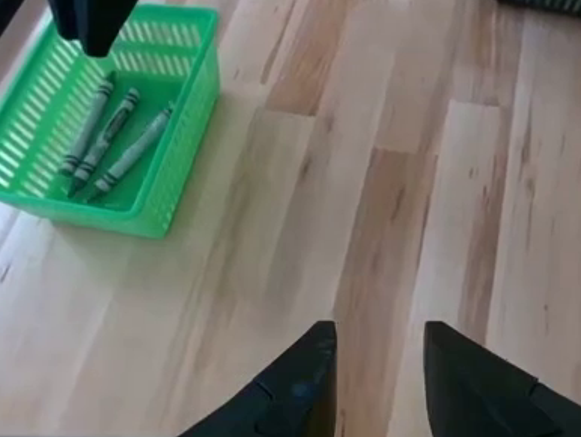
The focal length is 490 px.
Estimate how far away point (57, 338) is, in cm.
28.9
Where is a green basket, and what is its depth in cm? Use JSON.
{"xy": [161, 59], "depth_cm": 34.0}
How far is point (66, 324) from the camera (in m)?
0.29
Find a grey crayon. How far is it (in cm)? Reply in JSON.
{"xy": [101, 97], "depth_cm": 34.8}
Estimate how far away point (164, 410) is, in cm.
26.9
